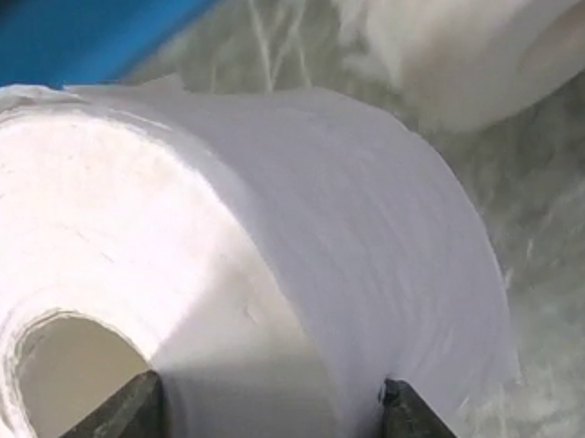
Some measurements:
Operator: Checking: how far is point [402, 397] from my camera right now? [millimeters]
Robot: Point [402, 397] sits about 126 millimetres away.
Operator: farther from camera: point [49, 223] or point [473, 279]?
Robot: Looks like point [473, 279].
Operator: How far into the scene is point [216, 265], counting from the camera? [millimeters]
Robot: 130 millimetres, roughly.
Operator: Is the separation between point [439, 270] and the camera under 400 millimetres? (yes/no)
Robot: yes
